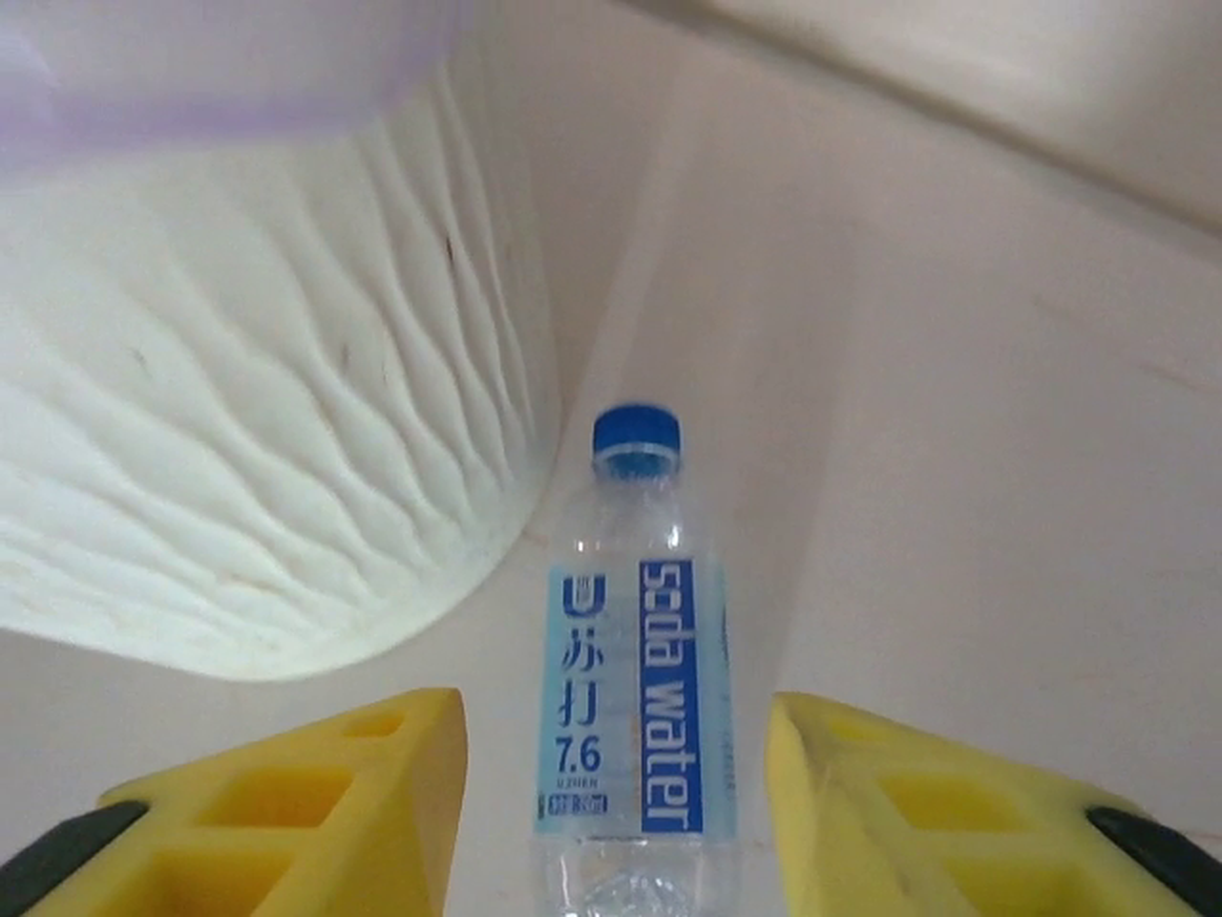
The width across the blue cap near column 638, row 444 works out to 3.1 cm.
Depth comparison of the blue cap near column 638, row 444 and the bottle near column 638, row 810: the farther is the blue cap.
